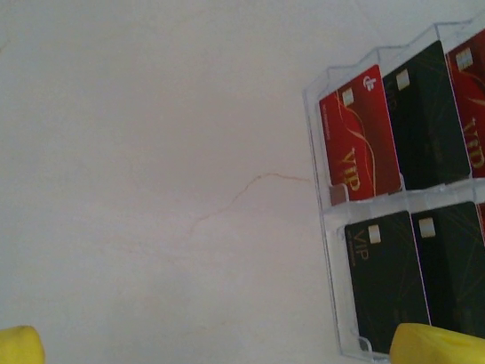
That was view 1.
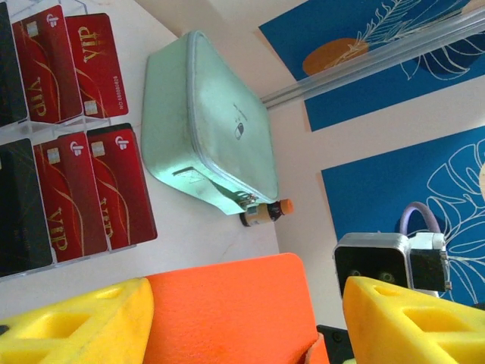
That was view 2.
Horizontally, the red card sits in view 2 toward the left.
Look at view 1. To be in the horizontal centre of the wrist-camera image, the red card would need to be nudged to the left.
